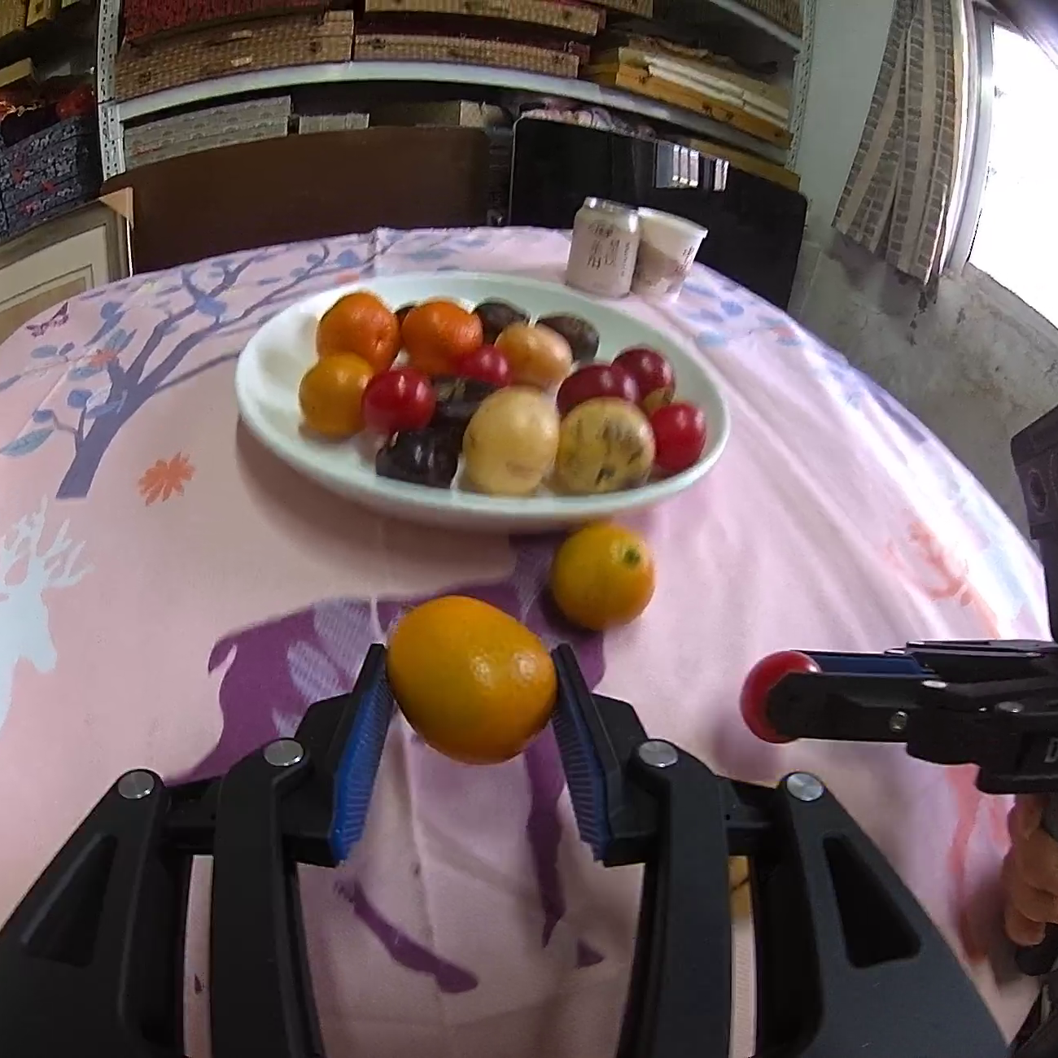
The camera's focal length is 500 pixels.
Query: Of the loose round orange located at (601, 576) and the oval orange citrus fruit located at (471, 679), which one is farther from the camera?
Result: the loose round orange
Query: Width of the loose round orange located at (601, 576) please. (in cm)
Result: 3.5 cm
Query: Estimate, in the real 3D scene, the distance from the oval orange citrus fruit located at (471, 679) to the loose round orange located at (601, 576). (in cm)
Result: 7.2 cm
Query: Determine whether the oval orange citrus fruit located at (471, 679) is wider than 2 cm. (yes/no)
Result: yes
